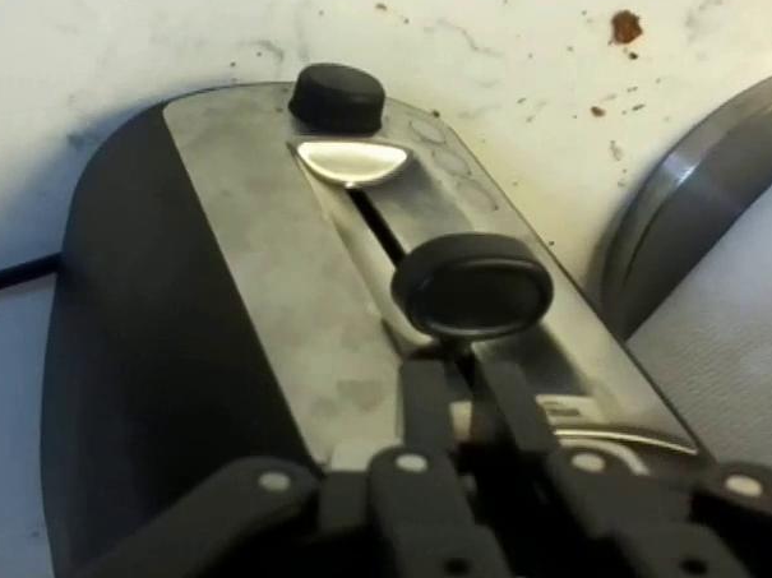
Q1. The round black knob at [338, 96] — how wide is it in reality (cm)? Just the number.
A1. 2.7

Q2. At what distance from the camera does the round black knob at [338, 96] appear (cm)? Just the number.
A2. 27.9

